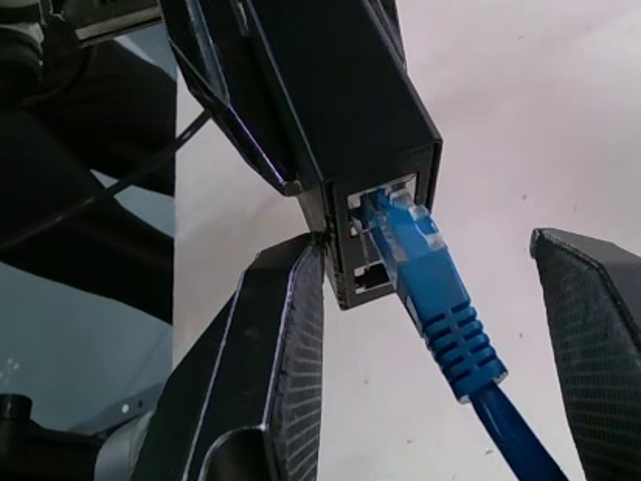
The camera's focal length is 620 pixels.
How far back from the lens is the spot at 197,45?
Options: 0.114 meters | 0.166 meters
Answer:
0.114 meters
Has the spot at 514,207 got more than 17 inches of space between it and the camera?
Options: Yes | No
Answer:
No
